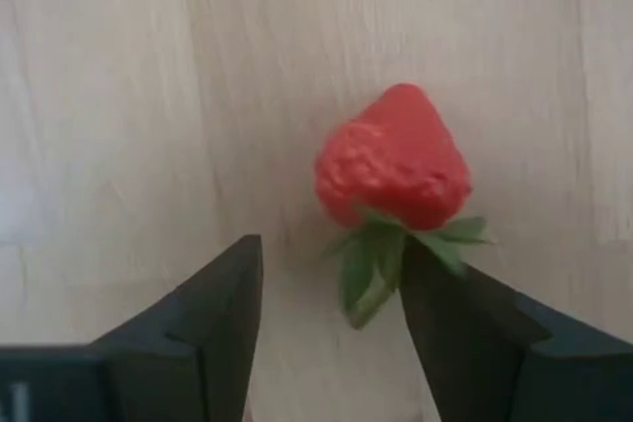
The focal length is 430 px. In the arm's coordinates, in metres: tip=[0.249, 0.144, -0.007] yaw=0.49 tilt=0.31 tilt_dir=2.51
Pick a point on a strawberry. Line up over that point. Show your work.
Strawberry: pixel (391, 159)
Spot straight below the gripper: (338, 259)
Offset right in the image ≈ 0.011 m
Offset up in the image ≈ 0.026 m
Image right, in the arm's axes = (cos(yaw), sin(yaw)) = (cos(0.49), sin(0.49)) = (0.882, 0.471)
Image up, in the arm's axes = (-sin(yaw), cos(yaw)) = (-0.471, 0.882)
Move = offset right × image right + offset up × image up = 0.011 × (0.882, 0.471) + 0.026 × (-0.471, 0.882) = (-0.003, 0.028) m
New position = tip + move = (0.249, 0.144) + (-0.003, 0.028) = (0.246, 0.172) m
Length of the move = √((-0.003)² + 0.028²) = 0.028 m
Lined up already (within 0.02 m)? 0.028 ≥ 0.02, so no
